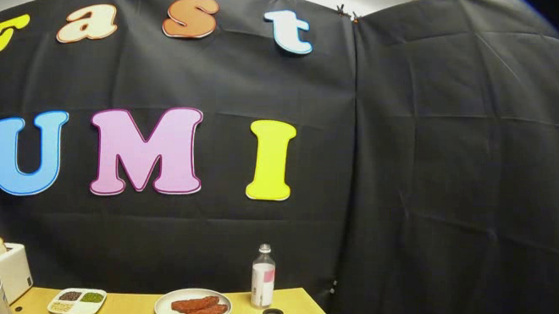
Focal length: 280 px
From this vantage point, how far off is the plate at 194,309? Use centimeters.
56.3 cm
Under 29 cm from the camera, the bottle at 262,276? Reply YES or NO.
NO
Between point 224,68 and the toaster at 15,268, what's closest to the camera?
The toaster at 15,268
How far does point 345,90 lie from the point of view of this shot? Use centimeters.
115.3 cm
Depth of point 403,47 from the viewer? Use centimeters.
103.3 cm
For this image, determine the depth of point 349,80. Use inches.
46.4 in
